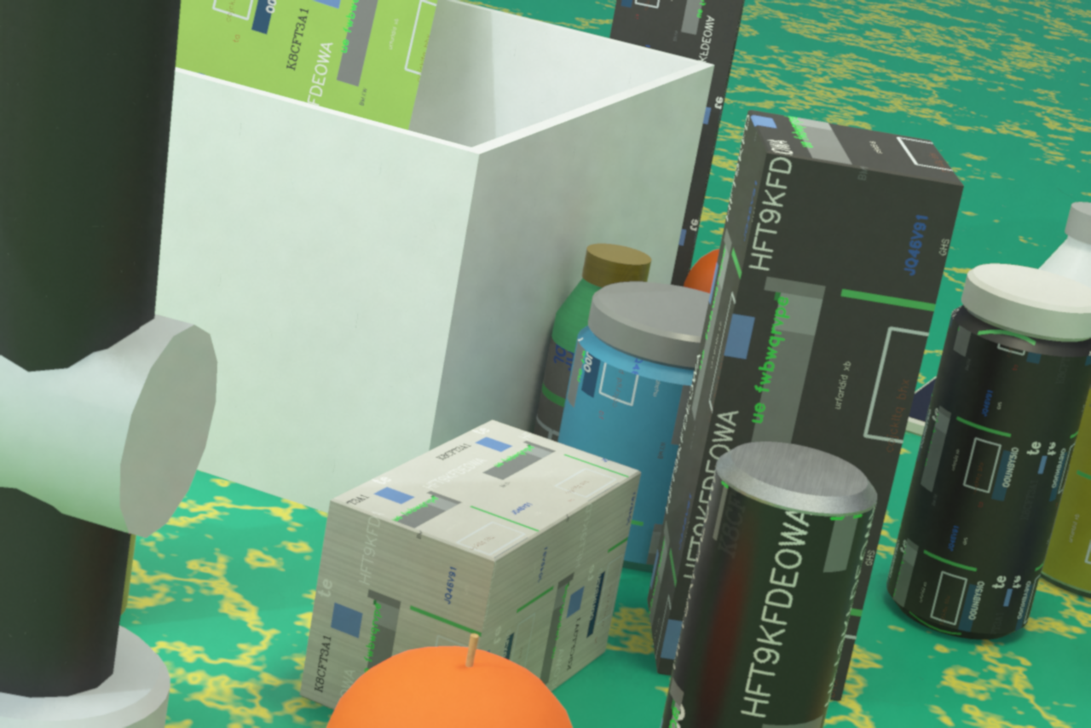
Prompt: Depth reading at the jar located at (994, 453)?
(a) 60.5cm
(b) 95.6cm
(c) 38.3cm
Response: b

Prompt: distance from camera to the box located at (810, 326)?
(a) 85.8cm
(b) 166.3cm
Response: a

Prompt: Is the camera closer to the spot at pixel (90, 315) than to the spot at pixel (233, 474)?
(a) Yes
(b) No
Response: a

